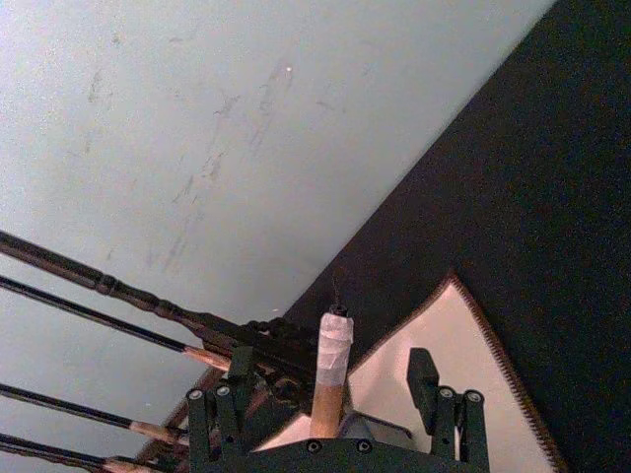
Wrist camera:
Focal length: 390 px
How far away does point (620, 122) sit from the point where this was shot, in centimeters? Point (620, 122) sits about 21.9 centimeters away.
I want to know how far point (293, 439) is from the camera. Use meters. Depth: 0.355 meters.
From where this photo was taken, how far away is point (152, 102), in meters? Somewhere near 0.344 meters.
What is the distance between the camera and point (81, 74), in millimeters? About 326 millimeters.
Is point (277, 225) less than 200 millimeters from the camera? no
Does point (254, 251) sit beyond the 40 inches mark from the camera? no
